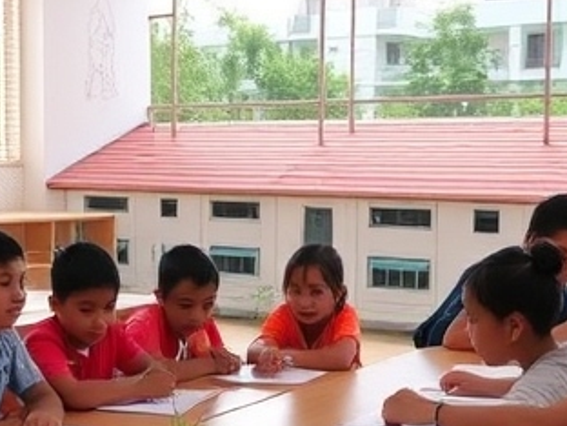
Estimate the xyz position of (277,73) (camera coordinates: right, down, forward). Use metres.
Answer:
(-0.06, -1.20, 9.42)

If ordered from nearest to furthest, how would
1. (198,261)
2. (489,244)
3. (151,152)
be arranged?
(198,261) < (489,244) < (151,152)

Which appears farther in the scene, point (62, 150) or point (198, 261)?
point (62, 150)

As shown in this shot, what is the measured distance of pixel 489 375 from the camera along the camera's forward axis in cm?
268

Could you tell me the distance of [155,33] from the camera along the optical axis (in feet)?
30.9

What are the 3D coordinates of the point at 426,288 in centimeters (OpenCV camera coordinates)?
(99, 53, 759)

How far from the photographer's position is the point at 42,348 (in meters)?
2.45

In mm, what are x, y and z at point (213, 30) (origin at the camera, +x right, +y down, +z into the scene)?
(-633, -1641, 9788)

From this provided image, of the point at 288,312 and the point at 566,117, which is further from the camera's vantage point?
the point at 566,117

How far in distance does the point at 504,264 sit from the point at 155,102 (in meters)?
7.62

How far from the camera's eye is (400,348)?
7153 mm

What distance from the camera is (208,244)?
8320mm

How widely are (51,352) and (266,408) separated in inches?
20.1

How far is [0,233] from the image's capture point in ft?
7.49

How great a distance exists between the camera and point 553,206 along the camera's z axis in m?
3.15

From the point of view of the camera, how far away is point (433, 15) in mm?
8822

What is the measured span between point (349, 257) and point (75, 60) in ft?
9.07

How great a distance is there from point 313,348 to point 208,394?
606 millimetres

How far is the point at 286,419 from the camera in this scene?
2.30m

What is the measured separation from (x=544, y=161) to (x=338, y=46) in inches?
71.1

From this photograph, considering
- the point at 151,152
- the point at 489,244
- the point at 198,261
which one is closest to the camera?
the point at 198,261

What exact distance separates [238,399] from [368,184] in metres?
5.30

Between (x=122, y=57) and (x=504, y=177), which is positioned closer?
(x=504, y=177)
